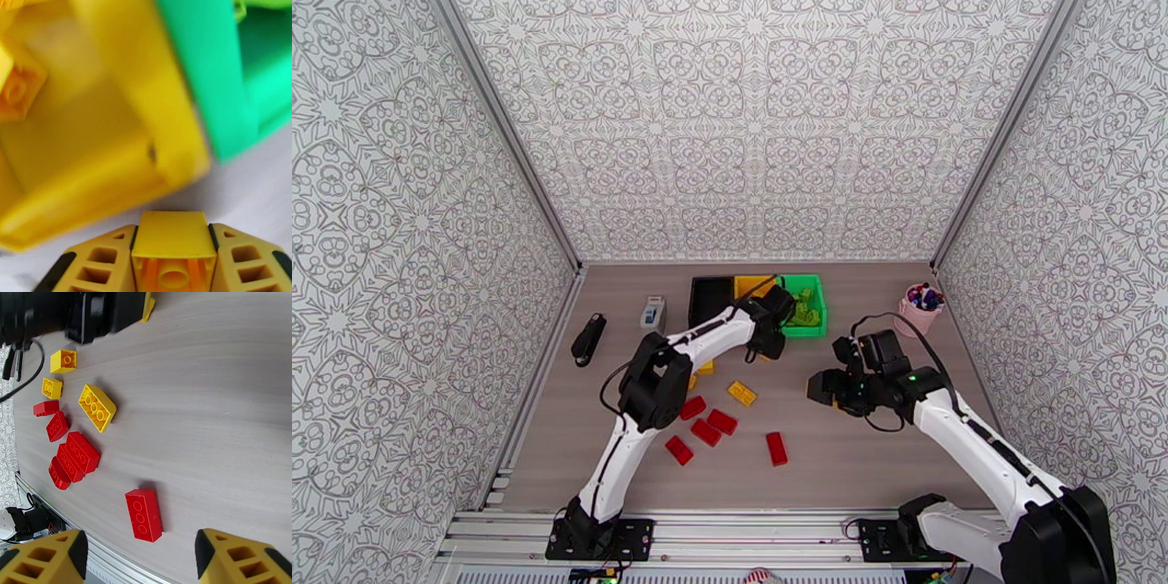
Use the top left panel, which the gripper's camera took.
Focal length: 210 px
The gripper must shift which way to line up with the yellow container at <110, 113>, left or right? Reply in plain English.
Left for the yellow container at <110, 113>.
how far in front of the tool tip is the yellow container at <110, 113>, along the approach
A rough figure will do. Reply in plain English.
Around 30 mm forward.
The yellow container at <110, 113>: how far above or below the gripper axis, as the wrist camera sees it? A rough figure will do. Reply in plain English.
Target offset 51 mm up.
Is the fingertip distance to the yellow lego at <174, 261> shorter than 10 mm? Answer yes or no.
no
